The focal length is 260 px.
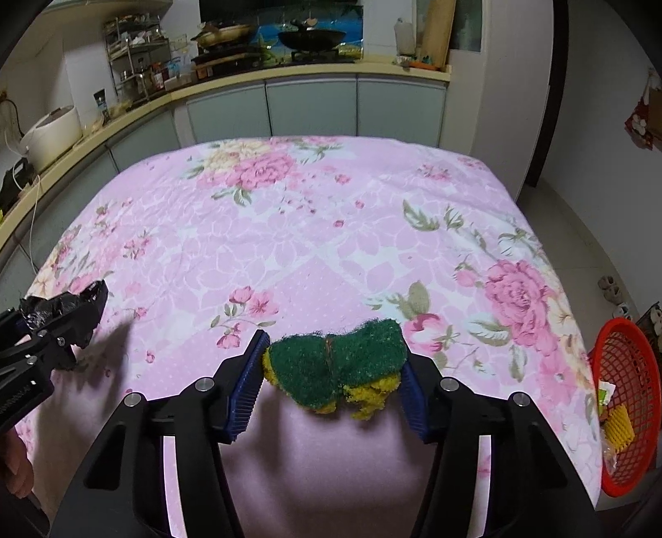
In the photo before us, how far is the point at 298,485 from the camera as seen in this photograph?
0.094m

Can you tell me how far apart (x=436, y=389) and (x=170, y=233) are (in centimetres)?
25.9

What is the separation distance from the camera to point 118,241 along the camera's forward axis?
219 millimetres

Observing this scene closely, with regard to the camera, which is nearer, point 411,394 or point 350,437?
point 411,394

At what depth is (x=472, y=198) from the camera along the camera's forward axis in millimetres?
244

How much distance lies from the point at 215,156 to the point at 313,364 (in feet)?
1.118

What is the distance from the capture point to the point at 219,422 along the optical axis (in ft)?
0.196

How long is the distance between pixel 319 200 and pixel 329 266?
3.32 inches

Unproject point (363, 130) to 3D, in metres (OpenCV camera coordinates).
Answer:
(0.138, -0.589, 0.983)

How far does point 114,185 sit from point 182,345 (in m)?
0.374

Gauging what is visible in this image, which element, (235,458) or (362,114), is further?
(362,114)

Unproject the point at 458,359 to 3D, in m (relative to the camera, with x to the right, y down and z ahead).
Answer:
(0.077, 0.054, 0.134)

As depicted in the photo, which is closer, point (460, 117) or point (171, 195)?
point (171, 195)

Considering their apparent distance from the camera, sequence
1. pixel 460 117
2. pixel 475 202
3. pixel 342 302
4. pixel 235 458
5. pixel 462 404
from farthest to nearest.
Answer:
1. pixel 460 117
2. pixel 475 202
3. pixel 342 302
4. pixel 235 458
5. pixel 462 404

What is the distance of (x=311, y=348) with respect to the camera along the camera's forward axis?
0.347 ft

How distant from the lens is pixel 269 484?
9.3 centimetres

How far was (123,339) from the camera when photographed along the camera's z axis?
0.145m

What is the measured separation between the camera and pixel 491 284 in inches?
6.54

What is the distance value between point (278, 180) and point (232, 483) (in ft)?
0.900

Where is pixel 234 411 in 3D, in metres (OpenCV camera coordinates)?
(-0.029, 0.043, 0.066)

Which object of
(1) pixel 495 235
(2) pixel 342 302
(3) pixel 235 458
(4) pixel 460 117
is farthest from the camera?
(4) pixel 460 117

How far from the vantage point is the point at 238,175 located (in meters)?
0.281

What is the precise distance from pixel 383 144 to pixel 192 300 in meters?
0.312
